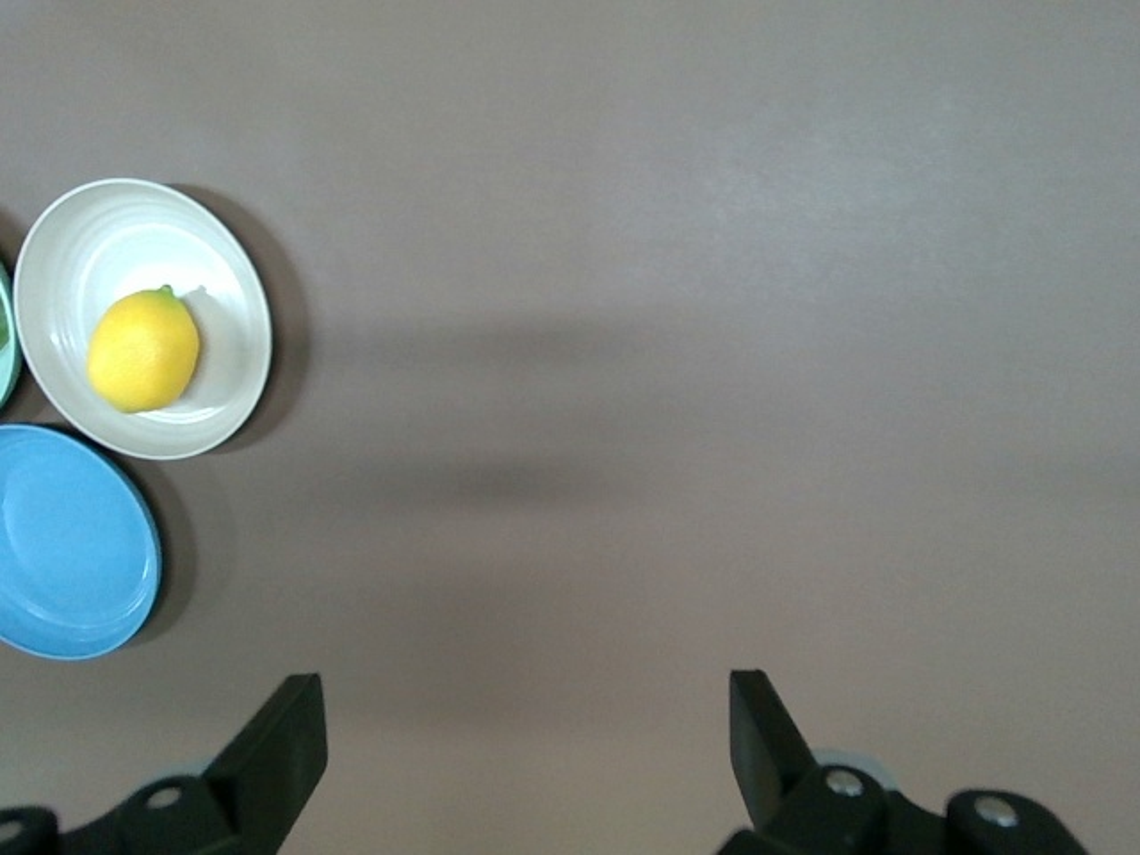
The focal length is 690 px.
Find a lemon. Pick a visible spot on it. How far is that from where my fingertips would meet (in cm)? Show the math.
Where the fingertips would meet: at (528, 681), depth ≈ 16.4 cm
Lemon: at (145, 346), depth ≈ 45.1 cm
Forward = object depth - fingertip depth = 45.1 - 16.4 = 28.7 cm
Right of the fingertips ≈ -27.2 cm
Down from the fingertips ≈ -11.5 cm
Straight-line distance = √(forward² + right² + down²) = √(28.7² + (-27.2)² + (-11.5)²) = 41.2 cm
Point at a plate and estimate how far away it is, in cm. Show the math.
Pixel: (116, 239)
Edges: (41, 217), (245, 421)
Apparent size = √((245 - 41)² + (421 - 217)²) = 288 px
True size ≈ 19.6 cm
Distance from the camera = focal length × true size / apparent size = 690 × 19.6 / 288 = 47.0 cm
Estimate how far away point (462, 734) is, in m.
0.556
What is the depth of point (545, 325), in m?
0.473
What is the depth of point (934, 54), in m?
0.405
